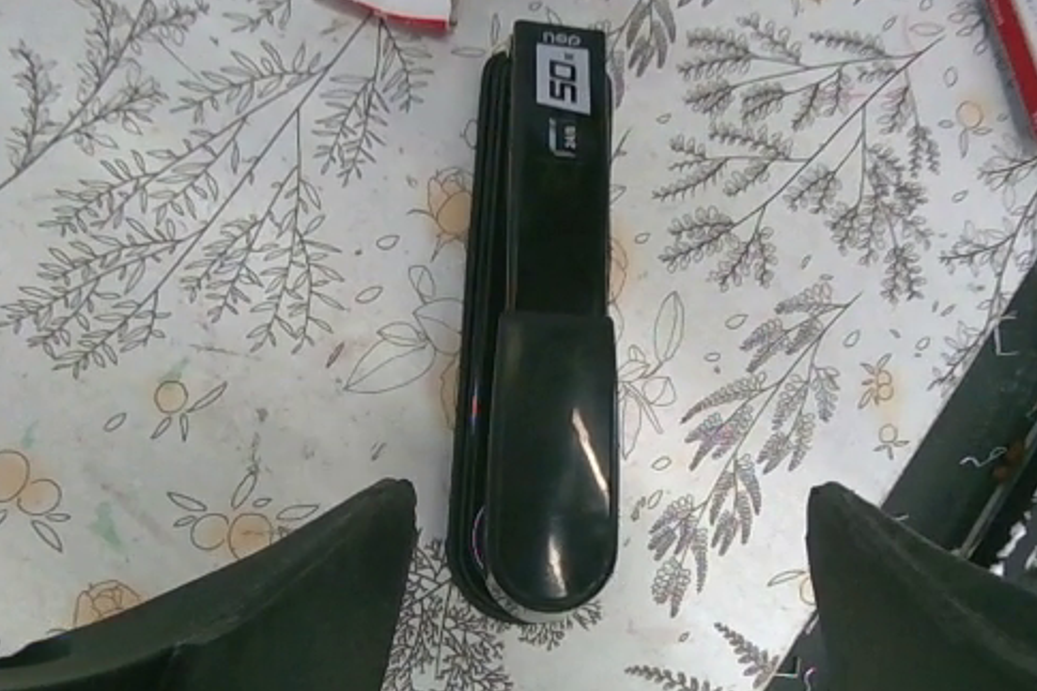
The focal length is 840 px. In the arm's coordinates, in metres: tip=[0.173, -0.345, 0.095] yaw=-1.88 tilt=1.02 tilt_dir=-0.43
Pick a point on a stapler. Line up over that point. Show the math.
Stapler: pixel (533, 456)
Where the gripper would land: (583, 499)
Gap right in the picture: about -0.011 m
Gap up in the picture: about 0.009 m
Picture right, in the arm's axes = (cos(yaw), sin(yaw)) = (cos(-1.88), sin(-1.88)) = (-0.304, -0.953)
Picture up, in the arm's axes = (-sin(yaw), cos(yaw)) = (0.953, -0.304)
Move = gap right * picture right + gap up * picture up = -0.011 * (-0.304, -0.953) + 0.009 * (0.953, -0.304) = (0.012, 0.008) m
Goal = tip + move = (0.173, -0.345) + (0.012, 0.008) = (0.185, -0.337) m
Distance to move = sqrt(0.012^2 + 0.008^2) = 0.014 m
Lined up before the move (within 0.02 m)? 0.014 < 0.02, so yes
